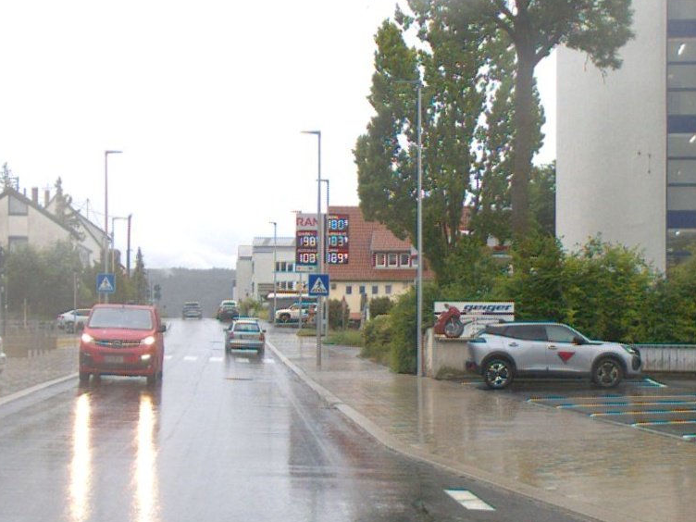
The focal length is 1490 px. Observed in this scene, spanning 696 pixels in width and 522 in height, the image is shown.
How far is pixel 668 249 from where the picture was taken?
49447 millimetres

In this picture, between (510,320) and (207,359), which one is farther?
(207,359)

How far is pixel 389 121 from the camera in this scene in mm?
54248

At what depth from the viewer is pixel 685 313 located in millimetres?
41304

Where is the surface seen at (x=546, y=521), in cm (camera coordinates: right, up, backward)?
(160, -200, -1195)

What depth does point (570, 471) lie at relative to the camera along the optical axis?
15.8 metres

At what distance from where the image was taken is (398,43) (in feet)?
178

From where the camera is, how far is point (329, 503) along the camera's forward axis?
52.7 m

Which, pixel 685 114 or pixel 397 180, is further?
pixel 397 180

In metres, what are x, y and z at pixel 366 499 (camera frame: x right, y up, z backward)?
(0.67, -8.04, -52.52)

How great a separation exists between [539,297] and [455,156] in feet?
45.2

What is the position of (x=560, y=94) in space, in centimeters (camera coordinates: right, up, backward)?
(893, 665, -6309)

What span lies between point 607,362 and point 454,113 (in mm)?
20687

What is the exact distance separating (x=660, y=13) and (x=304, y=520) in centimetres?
2052

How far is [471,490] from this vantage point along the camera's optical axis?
14246 mm

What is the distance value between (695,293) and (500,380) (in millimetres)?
8349

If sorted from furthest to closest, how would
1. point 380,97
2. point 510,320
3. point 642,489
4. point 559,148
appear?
point 559,148
point 380,97
point 510,320
point 642,489

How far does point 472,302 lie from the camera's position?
41.2 metres

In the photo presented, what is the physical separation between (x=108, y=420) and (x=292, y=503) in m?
17.4

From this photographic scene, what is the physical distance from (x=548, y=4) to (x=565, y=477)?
88.9ft

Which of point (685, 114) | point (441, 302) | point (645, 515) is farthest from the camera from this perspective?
point (685, 114)

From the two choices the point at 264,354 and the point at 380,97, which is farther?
the point at 264,354

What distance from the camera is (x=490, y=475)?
15.8 meters
